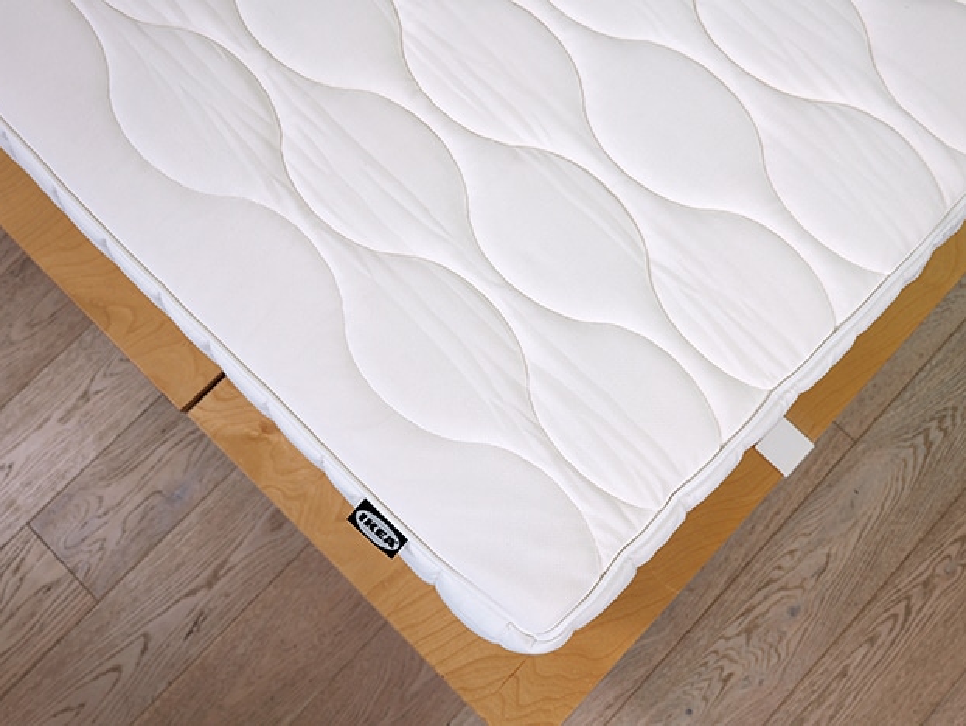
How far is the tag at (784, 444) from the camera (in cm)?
86.1
